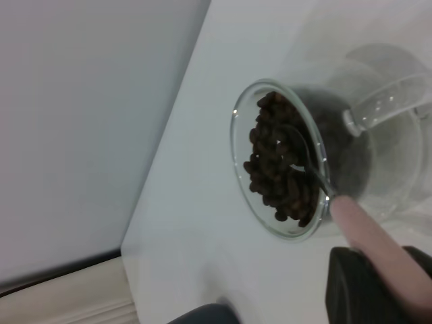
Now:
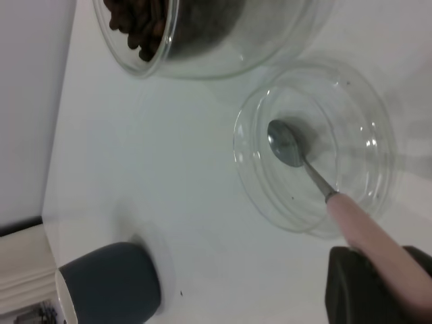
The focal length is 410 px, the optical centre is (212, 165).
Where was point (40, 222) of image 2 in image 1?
[119, 255]
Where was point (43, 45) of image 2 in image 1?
[145, 122]
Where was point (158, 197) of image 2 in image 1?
[252, 274]
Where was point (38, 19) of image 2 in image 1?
[144, 104]
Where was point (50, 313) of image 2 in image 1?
out of view
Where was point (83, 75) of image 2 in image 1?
[179, 149]
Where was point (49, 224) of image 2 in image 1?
[128, 256]
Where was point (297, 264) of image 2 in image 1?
out of view
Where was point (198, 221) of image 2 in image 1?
[294, 308]
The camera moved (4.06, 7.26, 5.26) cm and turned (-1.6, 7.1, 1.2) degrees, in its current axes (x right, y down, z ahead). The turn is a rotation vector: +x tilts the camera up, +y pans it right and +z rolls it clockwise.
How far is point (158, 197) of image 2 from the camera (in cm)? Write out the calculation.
In image 1: (252, 274)
Lens distortion: small
With the camera's turn undone = (252, 274) rotated by (1.6, -7.1, -1.2) degrees = (203, 261)
Shift in y = 261 - 197 = 64 px
Pixels from centre = 261 - 165 = 96 px
Depth = (focal length * move down - pixels from centre * move ahead) / shift = (410 * 7.26 - 96 * 5.26) / 64 = (2976.6 - 504.96) / 64 = 2471.64 / 64 = 38.6 cm
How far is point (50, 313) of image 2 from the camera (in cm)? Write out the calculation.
In image 1: out of view, so can't triangulate
Estimated depth: about 182.8 cm
